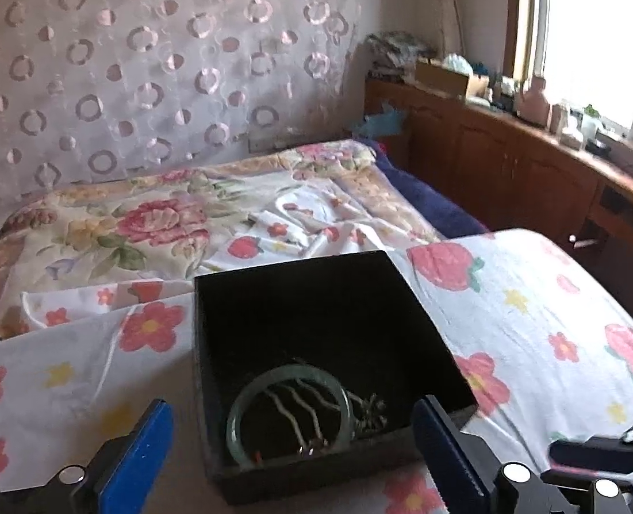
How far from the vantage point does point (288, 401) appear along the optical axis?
0.642 ft

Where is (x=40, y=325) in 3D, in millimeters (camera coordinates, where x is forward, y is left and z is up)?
(488, 497, -106)

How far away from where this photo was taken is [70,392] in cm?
19.3

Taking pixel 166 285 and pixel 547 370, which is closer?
pixel 547 370

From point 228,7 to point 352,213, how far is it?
4.674 ft

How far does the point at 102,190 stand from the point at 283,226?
713 millimetres

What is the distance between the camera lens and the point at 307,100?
1941 mm

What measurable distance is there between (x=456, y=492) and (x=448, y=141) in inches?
69.33

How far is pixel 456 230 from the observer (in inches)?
37.01

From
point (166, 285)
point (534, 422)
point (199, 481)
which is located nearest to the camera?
point (199, 481)

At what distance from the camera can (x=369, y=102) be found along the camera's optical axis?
206.1 centimetres

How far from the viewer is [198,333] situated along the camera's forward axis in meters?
0.176

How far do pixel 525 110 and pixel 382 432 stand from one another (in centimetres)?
170.4

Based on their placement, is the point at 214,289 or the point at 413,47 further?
the point at 413,47

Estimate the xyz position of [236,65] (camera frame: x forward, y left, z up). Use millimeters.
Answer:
(1687, 411, 1056)

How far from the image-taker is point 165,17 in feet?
4.502

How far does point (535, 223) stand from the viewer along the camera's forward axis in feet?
4.069
